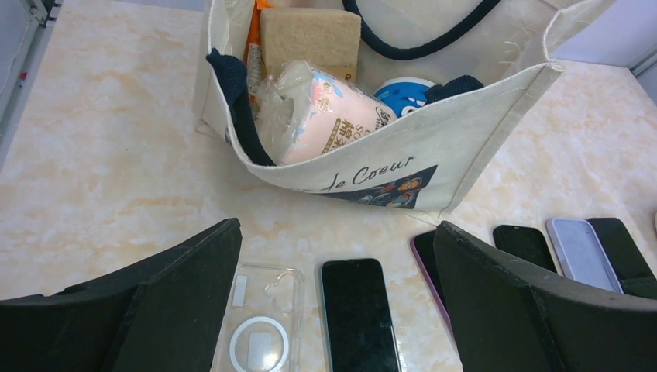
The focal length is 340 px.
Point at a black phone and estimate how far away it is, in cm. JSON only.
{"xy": [356, 309], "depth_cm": 34.9}
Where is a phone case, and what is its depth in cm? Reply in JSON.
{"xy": [587, 269], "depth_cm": 45.2}
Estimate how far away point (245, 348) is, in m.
0.314
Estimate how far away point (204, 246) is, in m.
0.111
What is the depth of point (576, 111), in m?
0.634
